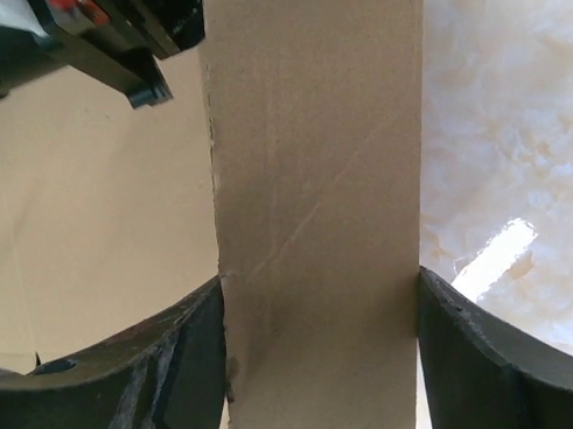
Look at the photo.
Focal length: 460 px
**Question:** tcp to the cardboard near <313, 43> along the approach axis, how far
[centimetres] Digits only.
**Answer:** 2.3

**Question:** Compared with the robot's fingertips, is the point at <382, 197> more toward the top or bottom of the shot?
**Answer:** top

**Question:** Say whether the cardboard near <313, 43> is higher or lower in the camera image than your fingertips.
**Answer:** higher

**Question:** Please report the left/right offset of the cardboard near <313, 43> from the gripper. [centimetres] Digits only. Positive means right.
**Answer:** -0.2

